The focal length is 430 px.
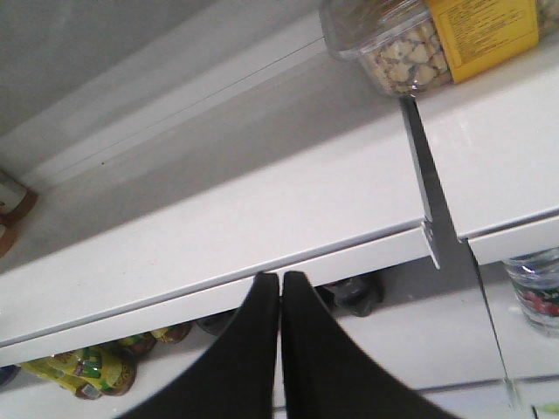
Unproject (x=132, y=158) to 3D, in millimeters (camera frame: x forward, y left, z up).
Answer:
(734, 252, 64)

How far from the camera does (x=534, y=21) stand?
35.3 cm

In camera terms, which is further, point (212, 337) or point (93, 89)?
point (212, 337)

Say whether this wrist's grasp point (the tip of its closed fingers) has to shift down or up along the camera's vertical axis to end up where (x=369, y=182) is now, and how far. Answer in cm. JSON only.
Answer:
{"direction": "up", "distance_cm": 4.2}

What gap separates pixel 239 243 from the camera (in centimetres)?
42.9

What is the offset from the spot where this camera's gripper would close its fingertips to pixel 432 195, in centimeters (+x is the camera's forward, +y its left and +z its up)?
(22.7, -12.0, 3.1)

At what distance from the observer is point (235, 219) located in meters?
0.462

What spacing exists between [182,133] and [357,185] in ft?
1.247

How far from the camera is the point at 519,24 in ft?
1.158

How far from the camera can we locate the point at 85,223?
26.20 inches

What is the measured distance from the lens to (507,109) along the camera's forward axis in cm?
35.1

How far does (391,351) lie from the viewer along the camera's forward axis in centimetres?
59.4

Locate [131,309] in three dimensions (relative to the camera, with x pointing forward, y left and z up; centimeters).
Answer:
(46.8, 16.1, -12.2)

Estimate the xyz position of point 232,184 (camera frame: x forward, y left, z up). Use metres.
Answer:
(0.512, 0.058, 0.014)

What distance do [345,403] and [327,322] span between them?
1.09 inches

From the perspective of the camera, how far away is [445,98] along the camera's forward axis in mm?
400

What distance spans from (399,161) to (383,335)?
1.079 feet

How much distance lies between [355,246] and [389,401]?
11.52 inches

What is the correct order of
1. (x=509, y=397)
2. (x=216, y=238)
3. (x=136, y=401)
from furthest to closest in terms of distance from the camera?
(x=136, y=401)
(x=509, y=397)
(x=216, y=238)

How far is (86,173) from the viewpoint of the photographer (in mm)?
816

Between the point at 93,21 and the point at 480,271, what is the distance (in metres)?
0.635

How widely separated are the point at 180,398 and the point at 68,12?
66.3 centimetres

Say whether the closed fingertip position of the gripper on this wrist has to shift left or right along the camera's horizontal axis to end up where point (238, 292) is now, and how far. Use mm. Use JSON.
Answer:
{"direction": "left", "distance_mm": 40}

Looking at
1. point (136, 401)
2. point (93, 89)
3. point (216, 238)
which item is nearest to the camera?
point (216, 238)

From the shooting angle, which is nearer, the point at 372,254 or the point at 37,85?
the point at 372,254

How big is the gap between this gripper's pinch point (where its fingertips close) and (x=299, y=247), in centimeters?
26.0

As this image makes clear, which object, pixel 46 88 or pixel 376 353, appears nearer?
pixel 376 353
